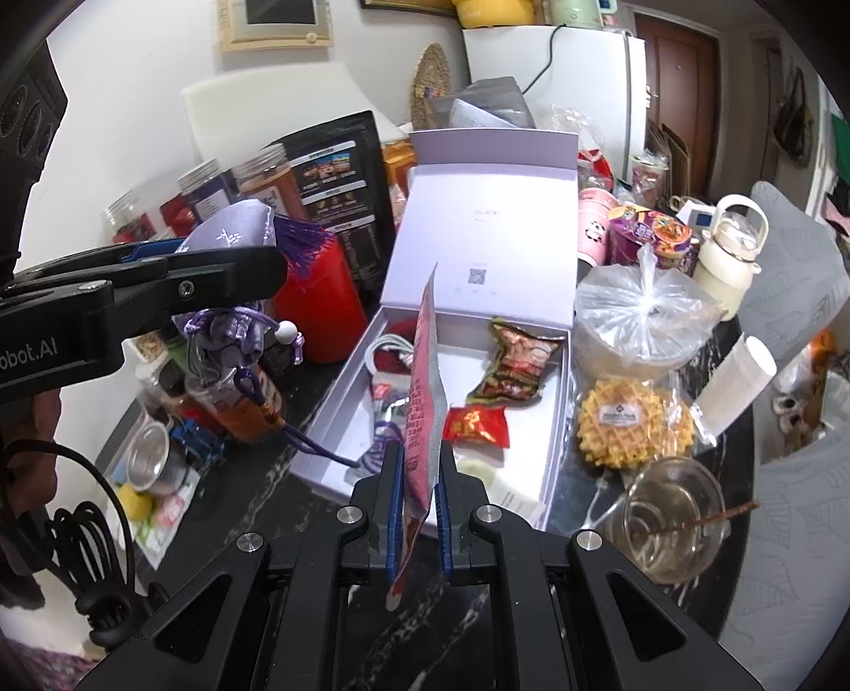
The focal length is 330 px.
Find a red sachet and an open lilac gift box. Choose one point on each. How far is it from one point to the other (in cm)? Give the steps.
Red sachet: pixel (478, 426), depth ≈ 29.1 cm
Open lilac gift box: pixel (553, 473), depth ≈ 24.0 cm
Gap in the image plane ≈ 6.4 cm
Depth gap = 29.1 − 24.0 = 5.1 cm
Total distance = √(gap in the image plane² + depth gap²) = √(6.4² + 5.1²) = 8.2 cm
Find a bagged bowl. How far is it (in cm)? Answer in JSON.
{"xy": [643, 319], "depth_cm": 25.7}
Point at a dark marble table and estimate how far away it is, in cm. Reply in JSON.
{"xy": [277, 511], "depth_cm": 30.1}
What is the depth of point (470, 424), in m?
0.295
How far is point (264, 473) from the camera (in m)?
0.332
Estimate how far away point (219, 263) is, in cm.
8.4
